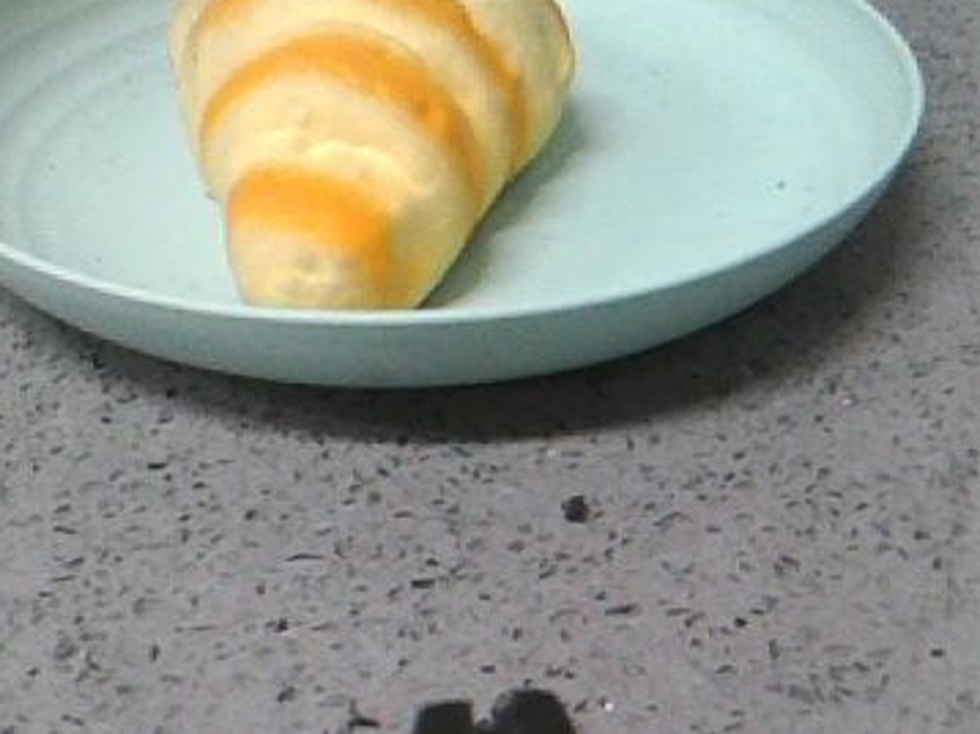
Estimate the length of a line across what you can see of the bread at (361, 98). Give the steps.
Actual span ≈ 8.2 cm
Edge pixels: (194, 154), (566, 30)
Span in the image = √((566 - 194)² + (154 - 30)²) = 392 px
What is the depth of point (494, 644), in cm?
18.3
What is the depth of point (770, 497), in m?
0.208
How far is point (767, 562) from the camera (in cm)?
19.6
